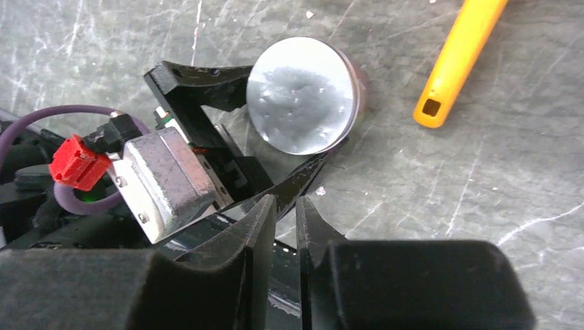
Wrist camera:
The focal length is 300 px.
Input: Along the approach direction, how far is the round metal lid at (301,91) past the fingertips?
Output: 91 millimeters
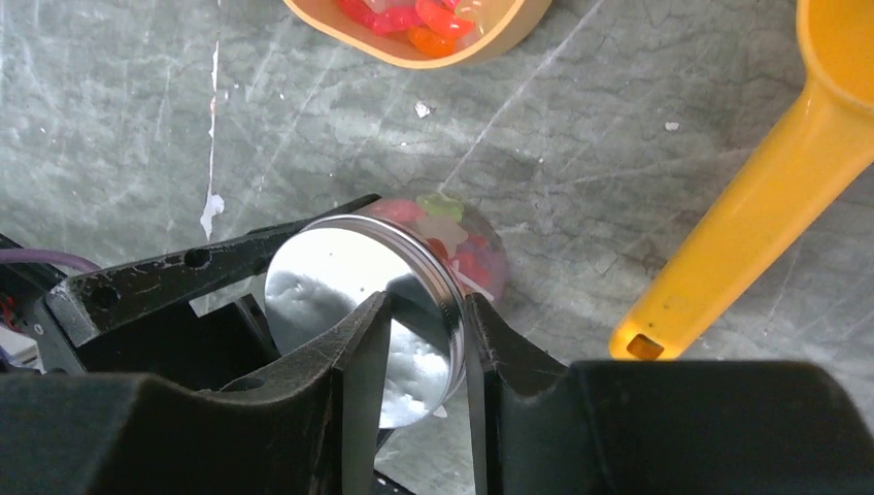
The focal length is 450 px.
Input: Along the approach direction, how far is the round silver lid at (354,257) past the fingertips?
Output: 12 millimeters
